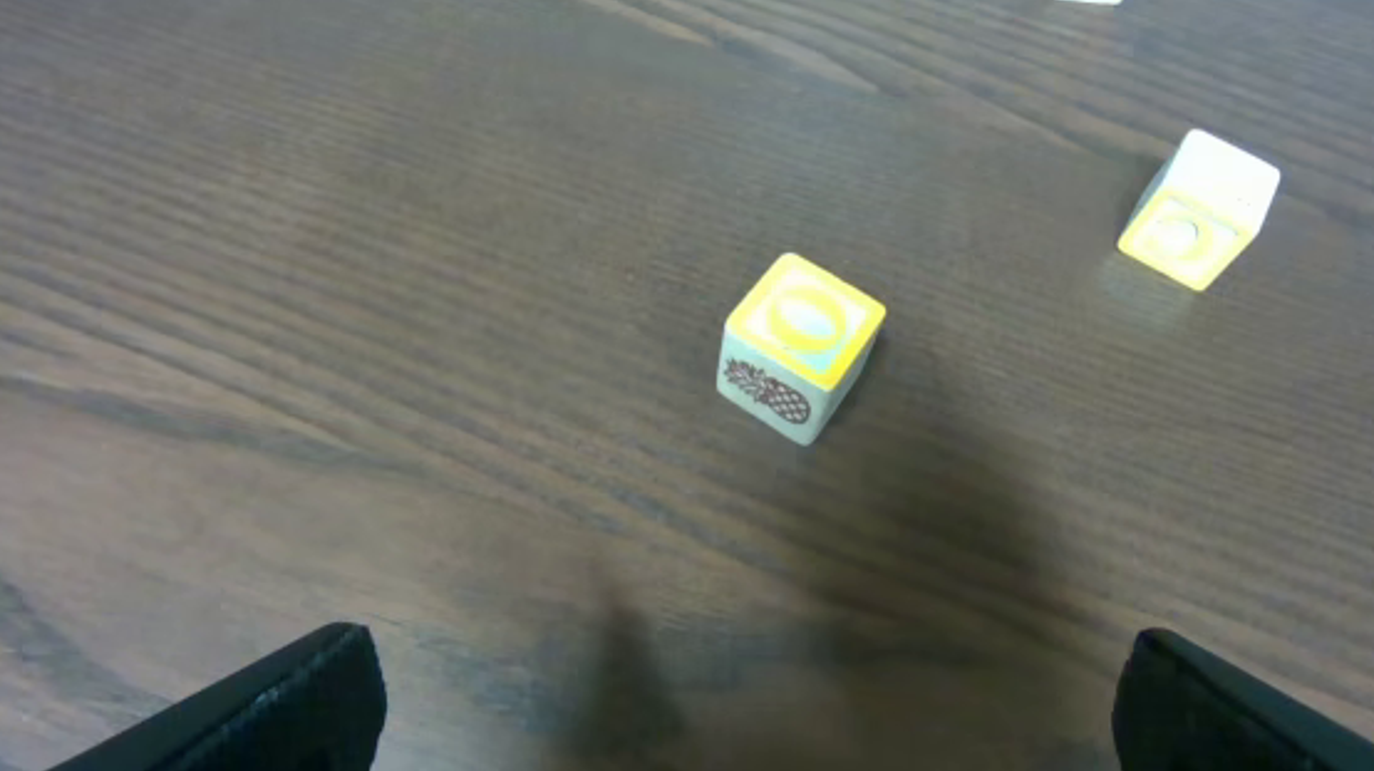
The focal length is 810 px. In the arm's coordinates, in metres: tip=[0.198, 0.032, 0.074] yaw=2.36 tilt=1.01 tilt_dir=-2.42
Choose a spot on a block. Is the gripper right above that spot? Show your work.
Block: pixel (804, 321)
Spot straight below the gripper: (692, 759)
Offset right in the picture ≈ 0.021 m
Offset up in the picture ≈ 0.093 m
Picture right, in the arm's axes = (cos(yaw), sin(yaw)) = (cos(2.36), sin(2.36)) = (-0.710, 0.704)
Picture up, in the arm's axes = (-sin(yaw), cos(yaw)) = (-0.704, -0.710)
Move = offset right × picture right + offset up × picture up = 0.021 × (-0.710, 0.704) + 0.093 × (-0.704, -0.710) = (-0.080, -0.051) m
Goal = tip + move = (0.198, 0.032) + (-0.080, -0.051) = (0.118, -0.019) m
Distance to move = √((-0.080)² + (-0.051)²) = 0.095 m
Lined up (within 0.02 m)? 0.095 ≥ 0.02, so no
